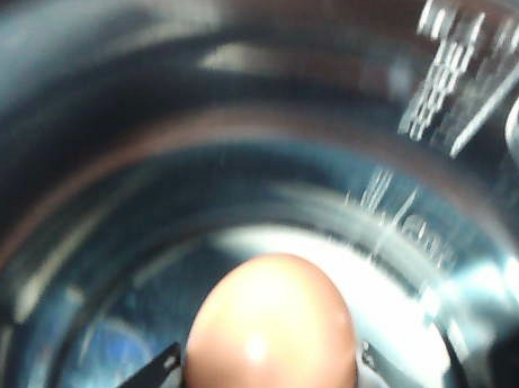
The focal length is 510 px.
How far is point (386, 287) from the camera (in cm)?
19.7
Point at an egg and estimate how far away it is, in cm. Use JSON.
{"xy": [269, 366], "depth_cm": 11.1}
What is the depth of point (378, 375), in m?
0.116
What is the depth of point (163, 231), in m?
0.194
